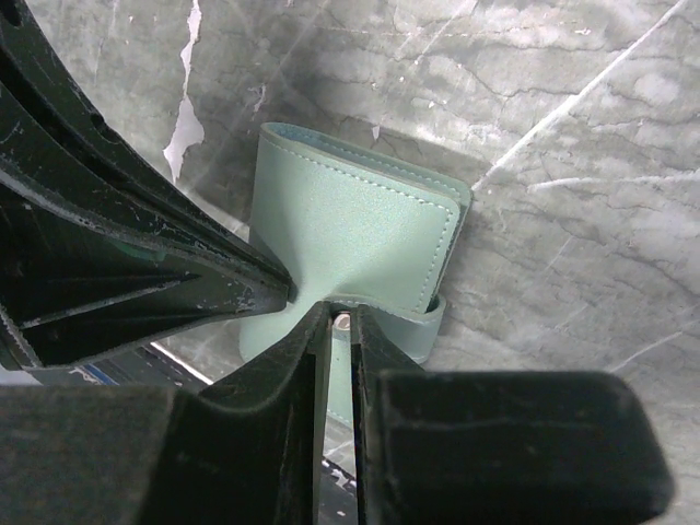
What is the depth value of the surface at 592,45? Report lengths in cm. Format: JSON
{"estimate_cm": 11.4}
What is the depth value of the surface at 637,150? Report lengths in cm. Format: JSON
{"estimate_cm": 11.8}
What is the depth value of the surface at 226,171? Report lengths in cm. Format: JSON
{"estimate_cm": 18.1}
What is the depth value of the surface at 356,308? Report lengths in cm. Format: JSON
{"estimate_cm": 13.9}
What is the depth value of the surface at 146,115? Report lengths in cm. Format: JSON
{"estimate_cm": 18.9}
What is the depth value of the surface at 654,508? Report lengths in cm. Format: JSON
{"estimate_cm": 2.8}
